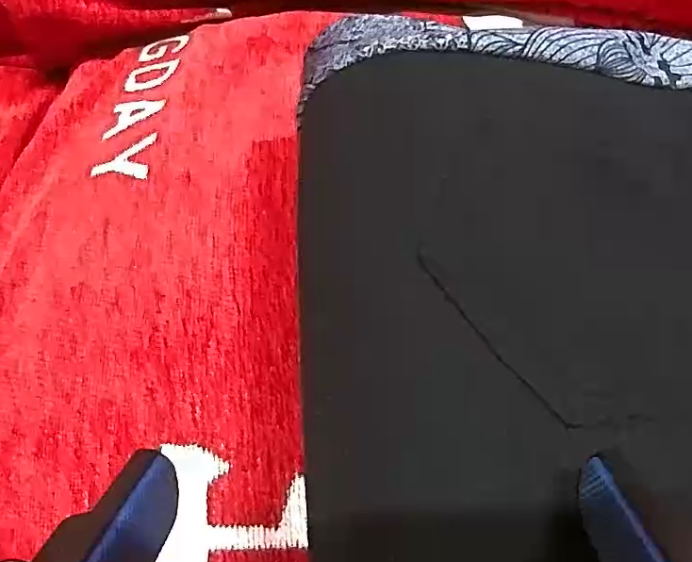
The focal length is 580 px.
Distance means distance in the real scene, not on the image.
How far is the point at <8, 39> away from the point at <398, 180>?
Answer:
33 cm.
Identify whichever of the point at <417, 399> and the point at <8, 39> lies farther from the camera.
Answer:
The point at <8, 39>.
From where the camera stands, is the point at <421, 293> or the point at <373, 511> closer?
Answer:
The point at <373, 511>.
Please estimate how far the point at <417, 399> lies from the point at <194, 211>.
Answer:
15 cm.
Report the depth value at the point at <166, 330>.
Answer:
21 cm.
